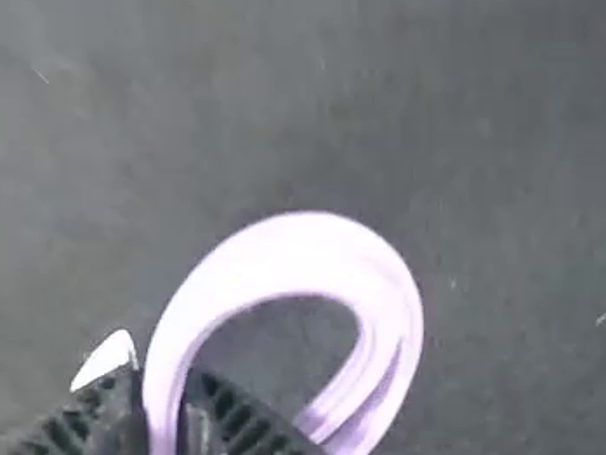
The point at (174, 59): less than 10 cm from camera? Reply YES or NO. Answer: NO
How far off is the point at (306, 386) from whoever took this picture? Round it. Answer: Its depth is about 20 cm.
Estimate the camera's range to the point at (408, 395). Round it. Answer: 20 cm from the camera.
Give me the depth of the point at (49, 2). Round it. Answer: It's 20 cm away.
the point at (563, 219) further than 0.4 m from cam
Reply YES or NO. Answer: NO
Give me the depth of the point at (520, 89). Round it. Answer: Roughly 19 cm from the viewpoint.
